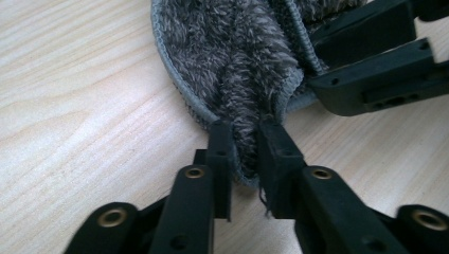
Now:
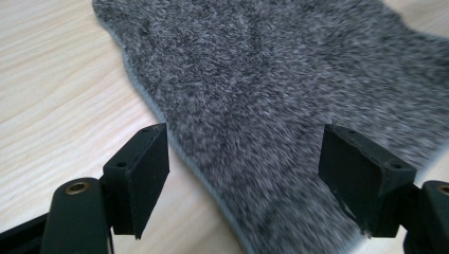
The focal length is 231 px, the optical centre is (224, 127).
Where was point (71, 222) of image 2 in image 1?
on the gripper
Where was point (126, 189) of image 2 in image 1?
on the gripper
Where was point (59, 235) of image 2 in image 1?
on the gripper
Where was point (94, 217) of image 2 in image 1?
on the gripper
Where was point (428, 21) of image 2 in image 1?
out of view
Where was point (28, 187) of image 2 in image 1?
out of view
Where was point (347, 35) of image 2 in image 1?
out of view
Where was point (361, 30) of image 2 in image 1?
out of view
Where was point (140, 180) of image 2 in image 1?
on the gripper
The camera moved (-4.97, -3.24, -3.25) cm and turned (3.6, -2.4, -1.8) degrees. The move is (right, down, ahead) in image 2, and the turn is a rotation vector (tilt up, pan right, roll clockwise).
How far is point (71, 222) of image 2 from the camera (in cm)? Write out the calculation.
In image 1: it moves with the camera, so can't triangulate
Depth by eye ≈ 5.2 cm
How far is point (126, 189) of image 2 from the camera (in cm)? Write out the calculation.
In image 1: it moves with the camera, so can't triangulate
Depth by eye ≈ 6.6 cm
